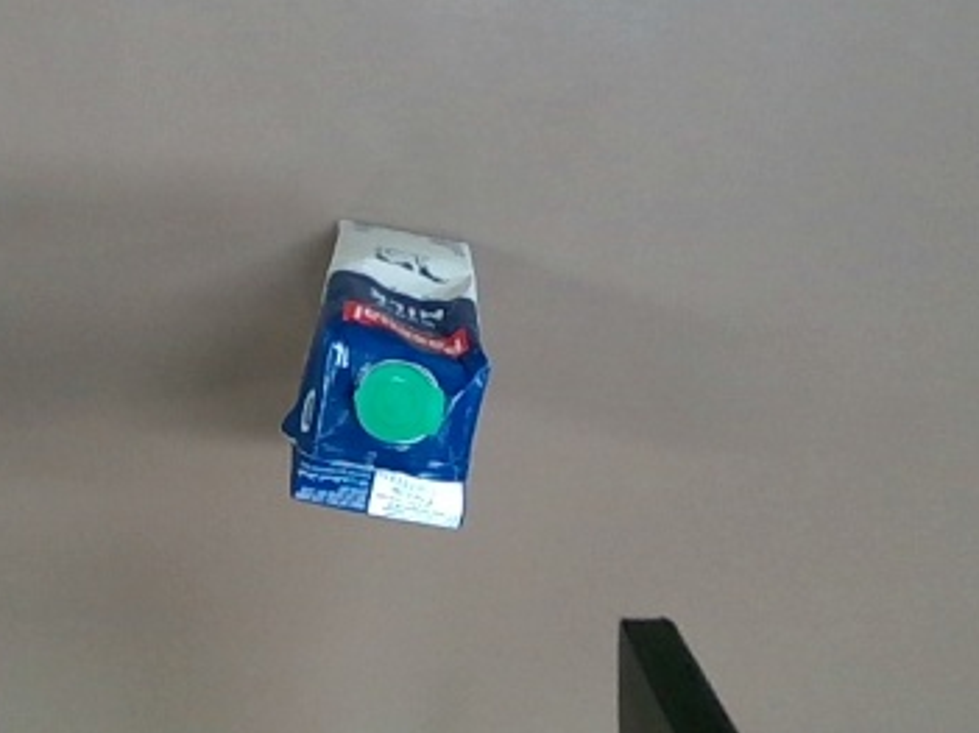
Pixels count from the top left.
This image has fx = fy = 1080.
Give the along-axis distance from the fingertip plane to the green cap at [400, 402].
~10.0 in

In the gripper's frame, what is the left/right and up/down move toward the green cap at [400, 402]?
0.9 in right, 1.2 in down

